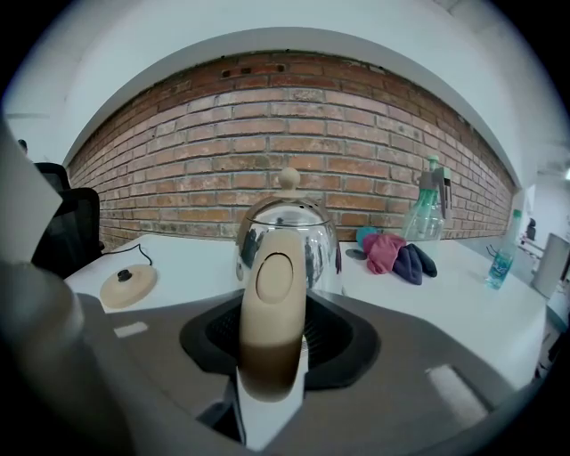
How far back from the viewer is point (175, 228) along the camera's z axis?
486 mm

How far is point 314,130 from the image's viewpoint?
379 millimetres

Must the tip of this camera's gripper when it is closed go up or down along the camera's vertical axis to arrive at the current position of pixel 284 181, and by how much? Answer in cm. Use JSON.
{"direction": "up", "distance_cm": 9.8}

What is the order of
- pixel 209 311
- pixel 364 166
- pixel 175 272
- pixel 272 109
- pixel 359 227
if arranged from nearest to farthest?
pixel 209 311
pixel 175 272
pixel 272 109
pixel 364 166
pixel 359 227

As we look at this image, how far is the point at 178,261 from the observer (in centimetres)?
33.6

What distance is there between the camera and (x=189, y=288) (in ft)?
0.810

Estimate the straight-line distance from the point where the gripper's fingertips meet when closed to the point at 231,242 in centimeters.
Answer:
41.3

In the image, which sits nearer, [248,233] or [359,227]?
[248,233]

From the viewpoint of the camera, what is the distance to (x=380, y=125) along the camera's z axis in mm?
356

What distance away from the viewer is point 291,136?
0.387m

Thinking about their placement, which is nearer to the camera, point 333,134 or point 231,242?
point 333,134

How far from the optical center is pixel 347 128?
1.215ft

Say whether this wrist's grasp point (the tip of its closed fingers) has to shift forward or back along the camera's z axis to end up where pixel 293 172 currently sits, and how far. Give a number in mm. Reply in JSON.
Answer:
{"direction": "forward", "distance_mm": 37}

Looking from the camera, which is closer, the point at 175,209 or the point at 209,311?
the point at 209,311

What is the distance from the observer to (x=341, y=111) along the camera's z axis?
1.164ft

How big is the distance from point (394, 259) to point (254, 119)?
0.575 m

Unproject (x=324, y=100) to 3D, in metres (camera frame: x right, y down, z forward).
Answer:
(0.137, -0.406, 0.346)

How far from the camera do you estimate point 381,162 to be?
394 mm

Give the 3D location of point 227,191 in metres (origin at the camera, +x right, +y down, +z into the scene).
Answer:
(-0.192, -0.106, 0.441)

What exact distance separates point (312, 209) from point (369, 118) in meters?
0.496

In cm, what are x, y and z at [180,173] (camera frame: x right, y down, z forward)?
(-39.1, -18.8, 42.5)

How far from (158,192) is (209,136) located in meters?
0.326

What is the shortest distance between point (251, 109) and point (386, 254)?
58.3 centimetres

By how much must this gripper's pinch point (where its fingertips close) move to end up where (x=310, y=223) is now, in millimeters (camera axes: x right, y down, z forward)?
(32, -53, 17)

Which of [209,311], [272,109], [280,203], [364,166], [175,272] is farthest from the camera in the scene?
[364,166]

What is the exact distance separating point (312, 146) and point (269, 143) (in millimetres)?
137

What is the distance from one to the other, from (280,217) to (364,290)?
257 mm
